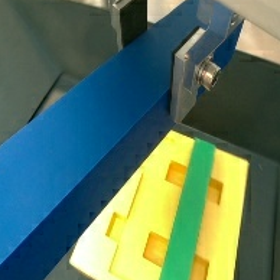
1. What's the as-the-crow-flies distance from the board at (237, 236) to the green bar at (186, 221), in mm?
85 millimeters or so.
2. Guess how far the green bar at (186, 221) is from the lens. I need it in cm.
Somewhere near 33.2 centimeters.
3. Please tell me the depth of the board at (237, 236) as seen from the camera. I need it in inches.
Its depth is about 13.6 inches.
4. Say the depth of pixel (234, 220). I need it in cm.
Depth: 35.5 centimeters.
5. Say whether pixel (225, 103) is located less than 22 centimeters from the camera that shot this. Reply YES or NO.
NO
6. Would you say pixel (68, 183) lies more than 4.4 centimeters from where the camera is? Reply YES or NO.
YES
